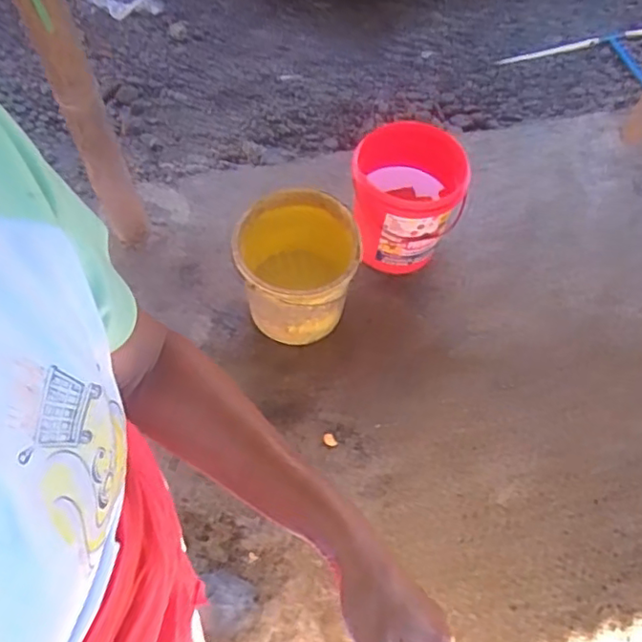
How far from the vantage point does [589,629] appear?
1.254 m

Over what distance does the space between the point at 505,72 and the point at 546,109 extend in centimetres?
23.2

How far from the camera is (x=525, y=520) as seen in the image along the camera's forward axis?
4.521 feet

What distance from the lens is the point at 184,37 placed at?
2359 millimetres

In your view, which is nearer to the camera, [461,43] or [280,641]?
[280,641]

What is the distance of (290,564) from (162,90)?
67.05 inches

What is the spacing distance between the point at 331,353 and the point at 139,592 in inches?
44.46

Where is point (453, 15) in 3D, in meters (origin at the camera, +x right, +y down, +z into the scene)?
(0.548, -1.265, 2.481)

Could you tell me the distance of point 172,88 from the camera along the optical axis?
2.186 metres

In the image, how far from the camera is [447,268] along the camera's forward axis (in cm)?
166.2

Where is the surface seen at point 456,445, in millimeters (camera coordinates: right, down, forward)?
(330, 305, 1462)

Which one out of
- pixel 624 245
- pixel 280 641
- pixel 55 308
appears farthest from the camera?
pixel 624 245

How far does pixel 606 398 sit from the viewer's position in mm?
1518

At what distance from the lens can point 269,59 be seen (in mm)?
2244

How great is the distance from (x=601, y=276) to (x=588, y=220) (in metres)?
0.208

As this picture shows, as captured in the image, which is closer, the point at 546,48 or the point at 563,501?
the point at 563,501

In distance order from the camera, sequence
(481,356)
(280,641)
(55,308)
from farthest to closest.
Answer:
(481,356), (280,641), (55,308)

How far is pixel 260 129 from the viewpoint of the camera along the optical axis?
6.909ft

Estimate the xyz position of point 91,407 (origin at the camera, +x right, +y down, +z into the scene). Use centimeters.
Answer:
(-11.2, 4.2, 29.2)

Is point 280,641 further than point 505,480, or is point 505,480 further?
point 505,480

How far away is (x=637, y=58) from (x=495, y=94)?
57.9 cm

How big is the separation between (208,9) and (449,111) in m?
1.109

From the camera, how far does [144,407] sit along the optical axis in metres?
0.441
